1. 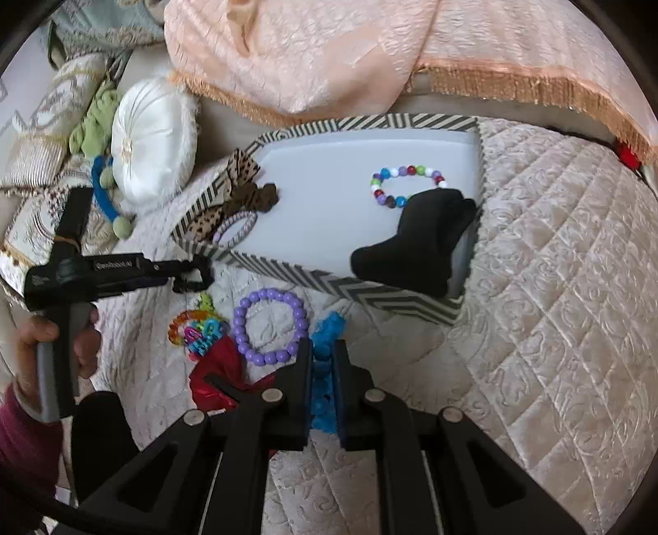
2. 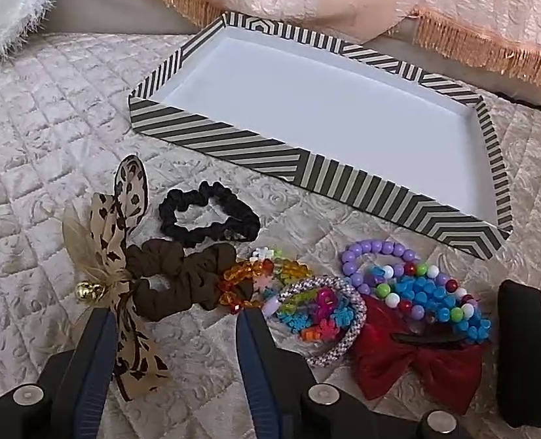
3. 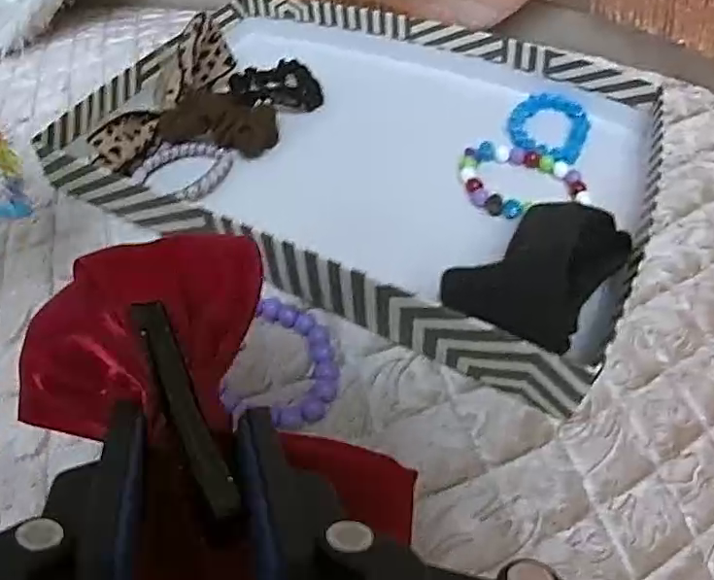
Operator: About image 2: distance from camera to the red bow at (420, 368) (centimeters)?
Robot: Roughly 22.1 cm
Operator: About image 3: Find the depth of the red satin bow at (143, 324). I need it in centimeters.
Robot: Roughly 12.1 cm
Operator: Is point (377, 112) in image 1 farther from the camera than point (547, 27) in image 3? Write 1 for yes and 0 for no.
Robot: 0
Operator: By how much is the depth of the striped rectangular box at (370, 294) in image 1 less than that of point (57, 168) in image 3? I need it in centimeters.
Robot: 16.7 cm
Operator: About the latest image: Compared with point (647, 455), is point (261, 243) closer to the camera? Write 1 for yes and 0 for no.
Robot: 0
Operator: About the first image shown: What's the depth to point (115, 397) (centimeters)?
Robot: Roughly 22.0 cm
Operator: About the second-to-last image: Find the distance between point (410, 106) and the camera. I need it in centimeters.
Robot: Roughly 43.2 cm
